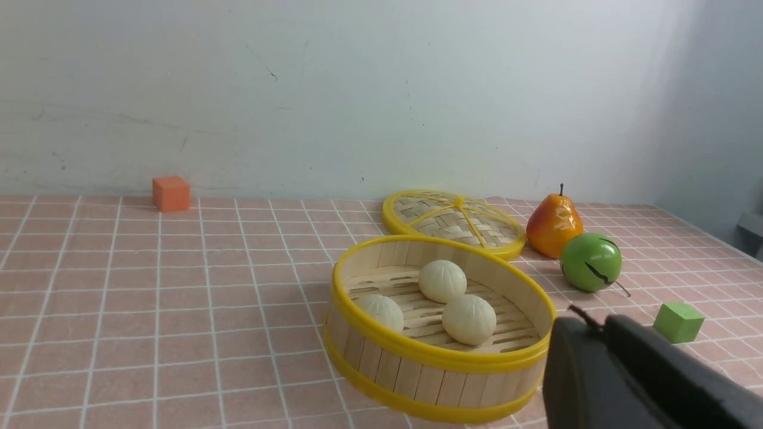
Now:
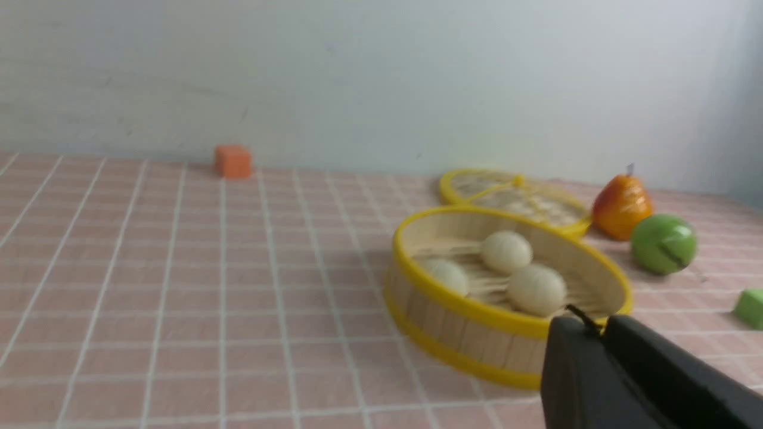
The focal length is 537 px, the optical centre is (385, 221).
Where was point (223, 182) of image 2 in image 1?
[160, 217]
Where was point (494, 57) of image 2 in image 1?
[430, 83]
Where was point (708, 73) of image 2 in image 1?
[633, 92]
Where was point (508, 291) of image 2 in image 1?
[443, 321]
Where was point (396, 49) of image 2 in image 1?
[333, 77]
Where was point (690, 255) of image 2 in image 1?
[615, 272]
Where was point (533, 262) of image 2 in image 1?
[468, 289]
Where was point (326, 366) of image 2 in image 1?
[262, 415]
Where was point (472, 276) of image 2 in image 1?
[410, 308]
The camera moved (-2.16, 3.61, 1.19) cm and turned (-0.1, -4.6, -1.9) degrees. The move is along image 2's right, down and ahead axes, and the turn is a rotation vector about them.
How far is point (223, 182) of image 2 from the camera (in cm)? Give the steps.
Same point in image 1: (160, 217)
Lens distortion: small
Corrected for the turn = (160, 217) rotated by (0.1, 4.6, 1.9) degrees = (209, 210)
Shift in y = 210 − 182 = 28 px
Pixels from centre = 210 − 221 = -11 px
Depth = (focal length × move down − pixels from centre × move ahead) / shift = (537 × 3.61 − (-11) × 1.19) / 28 = (1938.57 − (-13.09)) / 28 = 1951.66 / 28 = 69.7 cm
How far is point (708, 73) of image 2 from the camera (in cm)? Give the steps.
Same point in image 1: (633, 92)
Lens distortion: small
Corrected for the turn = (633, 92) rotated by (0.1, 4.6, 1.9) degrees = (692, 95)
Shift in y = 95 − 73 = 22 px
Pixels from centre = 95 − 221 = -126 px
Depth = (focal length × move down − pixels from centre × move ahead) / shift = (537 × 3.61 − (-126) × 1.19) / 22 = (1938.57 − (-149.94)) / 22 = 2088.51 / 22 = 94.9 cm
